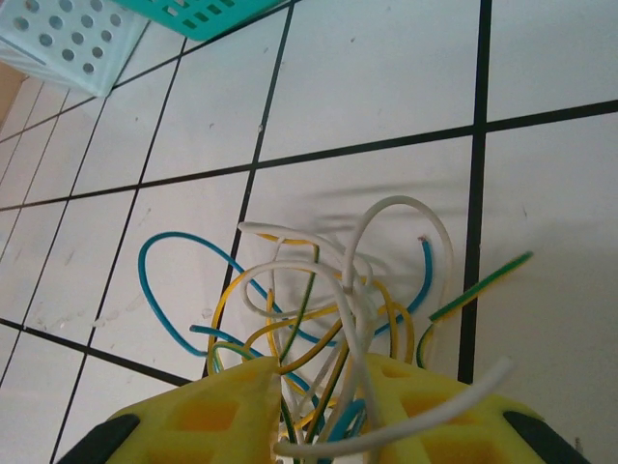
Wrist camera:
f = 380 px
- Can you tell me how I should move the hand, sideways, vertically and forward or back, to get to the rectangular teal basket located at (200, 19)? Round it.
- Left: 7 centimetres; up: 9 centimetres; forward: 18 centimetres.
